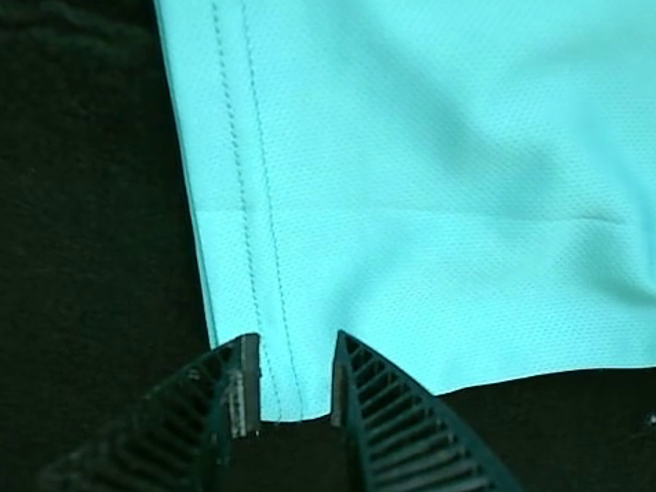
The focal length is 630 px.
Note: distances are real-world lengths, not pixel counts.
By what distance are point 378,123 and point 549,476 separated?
0.418ft

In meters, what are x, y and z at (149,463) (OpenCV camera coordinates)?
(-0.026, 0.032, 0.092)

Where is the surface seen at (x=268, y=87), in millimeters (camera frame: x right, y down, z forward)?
(-15, -39, 155)

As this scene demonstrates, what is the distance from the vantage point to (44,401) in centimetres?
18.6

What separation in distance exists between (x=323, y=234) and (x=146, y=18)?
7.0 cm

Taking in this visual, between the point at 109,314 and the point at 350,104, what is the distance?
0.296ft

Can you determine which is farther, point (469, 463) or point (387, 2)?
point (387, 2)

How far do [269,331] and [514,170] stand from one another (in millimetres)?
77

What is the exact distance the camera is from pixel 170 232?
172mm

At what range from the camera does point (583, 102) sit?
0.546ft

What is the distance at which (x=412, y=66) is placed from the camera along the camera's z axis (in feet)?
0.518

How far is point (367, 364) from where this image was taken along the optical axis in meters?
0.118

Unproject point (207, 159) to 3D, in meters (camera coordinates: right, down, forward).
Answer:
(-0.030, -0.022, 0.156)

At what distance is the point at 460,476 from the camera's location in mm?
91

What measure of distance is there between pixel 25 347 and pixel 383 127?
120 millimetres

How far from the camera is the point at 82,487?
0.084 meters

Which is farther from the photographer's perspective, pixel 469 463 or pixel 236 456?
pixel 236 456

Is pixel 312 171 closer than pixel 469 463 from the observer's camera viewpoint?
No

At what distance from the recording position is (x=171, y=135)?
0.541ft

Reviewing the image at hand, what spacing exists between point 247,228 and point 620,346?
0.364ft

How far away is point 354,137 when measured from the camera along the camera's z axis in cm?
16.2
